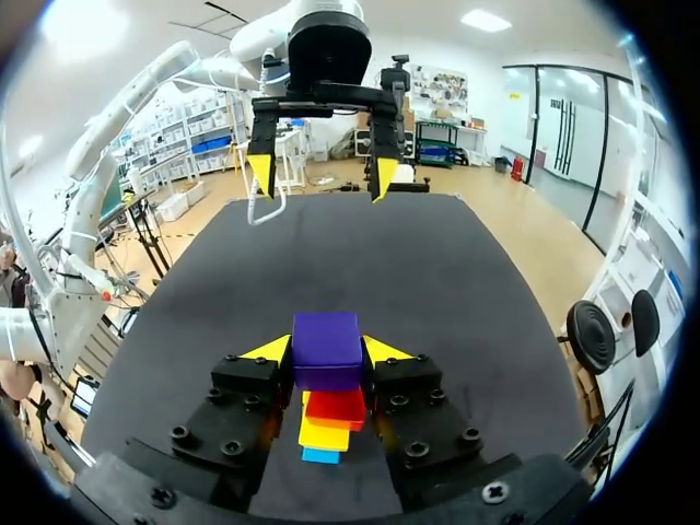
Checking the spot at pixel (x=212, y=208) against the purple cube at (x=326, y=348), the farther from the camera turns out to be the spot at pixel (x=212, y=208).
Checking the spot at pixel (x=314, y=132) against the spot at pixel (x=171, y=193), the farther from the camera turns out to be the spot at pixel (x=314, y=132).
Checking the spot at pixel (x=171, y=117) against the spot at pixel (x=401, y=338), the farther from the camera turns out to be the spot at pixel (x=171, y=117).
